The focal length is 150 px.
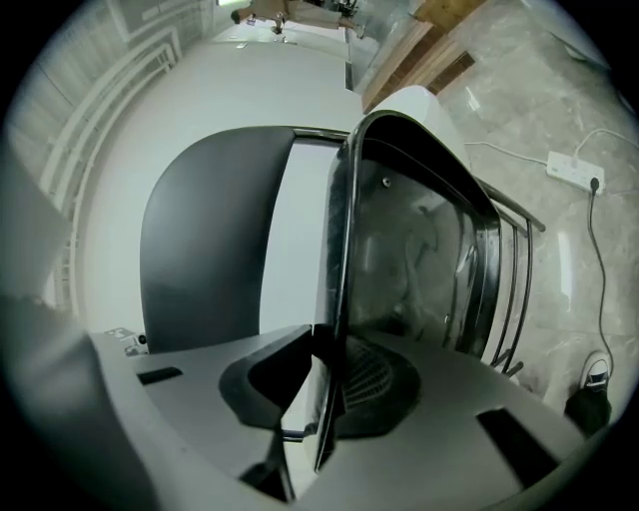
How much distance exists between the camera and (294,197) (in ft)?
3.062

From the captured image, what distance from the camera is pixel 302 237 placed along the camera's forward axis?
3.053ft

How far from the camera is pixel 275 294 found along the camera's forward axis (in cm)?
87.3

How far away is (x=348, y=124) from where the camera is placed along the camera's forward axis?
3.561 ft

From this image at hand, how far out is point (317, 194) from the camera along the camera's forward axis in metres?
0.967

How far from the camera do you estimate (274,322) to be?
85.8 centimetres

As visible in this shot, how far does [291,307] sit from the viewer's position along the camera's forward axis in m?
0.890

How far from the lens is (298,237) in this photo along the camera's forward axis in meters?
0.924

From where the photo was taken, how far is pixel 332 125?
1043 millimetres
